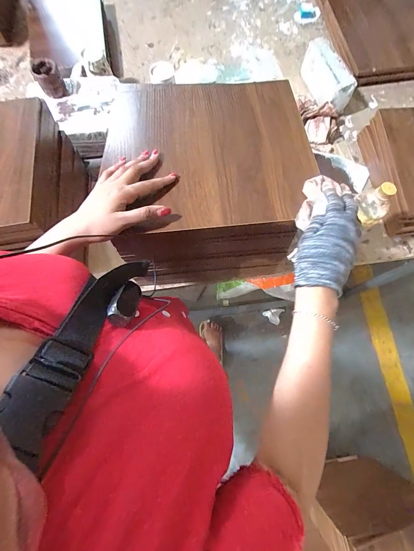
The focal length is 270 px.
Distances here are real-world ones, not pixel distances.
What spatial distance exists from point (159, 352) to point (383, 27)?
4.647 feet

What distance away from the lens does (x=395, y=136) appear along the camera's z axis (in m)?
0.674

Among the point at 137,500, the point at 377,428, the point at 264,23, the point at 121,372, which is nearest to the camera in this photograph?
the point at 137,500

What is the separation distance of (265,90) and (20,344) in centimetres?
55.3

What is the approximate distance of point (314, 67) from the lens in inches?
31.73

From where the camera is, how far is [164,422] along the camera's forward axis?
0.202 m

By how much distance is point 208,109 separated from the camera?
0.494 metres

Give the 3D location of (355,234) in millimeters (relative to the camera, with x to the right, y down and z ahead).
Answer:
(195, -54, 348)

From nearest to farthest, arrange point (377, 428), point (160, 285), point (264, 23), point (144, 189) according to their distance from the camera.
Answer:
1. point (144, 189)
2. point (160, 285)
3. point (264, 23)
4. point (377, 428)

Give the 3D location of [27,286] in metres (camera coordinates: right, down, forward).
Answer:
(-0.158, 0.010, 0.233)

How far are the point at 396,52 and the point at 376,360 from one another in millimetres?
1350

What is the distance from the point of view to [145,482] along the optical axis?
17.0 cm

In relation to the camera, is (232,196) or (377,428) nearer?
(232,196)

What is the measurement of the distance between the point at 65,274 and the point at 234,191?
0.889 feet

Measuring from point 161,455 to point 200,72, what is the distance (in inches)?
42.96

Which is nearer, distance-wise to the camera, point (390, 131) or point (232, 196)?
point (232, 196)

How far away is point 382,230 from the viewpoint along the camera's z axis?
72.2 centimetres

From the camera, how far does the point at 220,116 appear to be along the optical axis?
48.1 centimetres

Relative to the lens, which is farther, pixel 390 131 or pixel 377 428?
pixel 377 428

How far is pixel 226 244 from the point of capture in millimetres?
488

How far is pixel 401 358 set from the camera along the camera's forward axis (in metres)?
1.414

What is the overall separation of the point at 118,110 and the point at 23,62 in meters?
0.546

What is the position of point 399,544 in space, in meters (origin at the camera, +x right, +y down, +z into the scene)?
(0.494, 0.690, 0.680)
